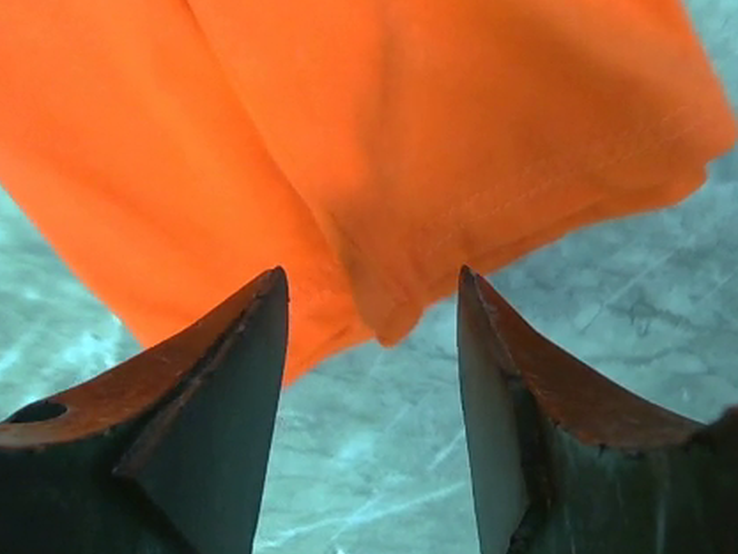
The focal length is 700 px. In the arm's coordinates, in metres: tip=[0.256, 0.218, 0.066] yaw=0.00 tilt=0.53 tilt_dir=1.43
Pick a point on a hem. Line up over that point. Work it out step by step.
Hem: pixel (593, 211)
Where the gripper would land: (362, 203)
Gap right in the image ≈ 0.069 m
Gap up in the image ≈ -0.006 m
Image right, in the arm's axes = (cos(yaw), sin(yaw)) = (cos(0.00), sin(0.00)) = (1.000, 0.000)
Image up, in the arm's axes = (-sin(yaw), cos(yaw)) = (0.000, 1.000)
Move = gap right · image right + gap up · image up = 0.069 · (1.000, 0.000) + (-0.006) · (0.000, 1.000) = (0.069, -0.006) m
Target = tip + move = (0.256, 0.218) + (0.069, -0.006) = (0.325, 0.212) m
Distance to move = √(0.069² + (-0.006)²) = 0.069 m
Already lined up (within 0.02 m)? 0.069 ≥ 0.02, so no
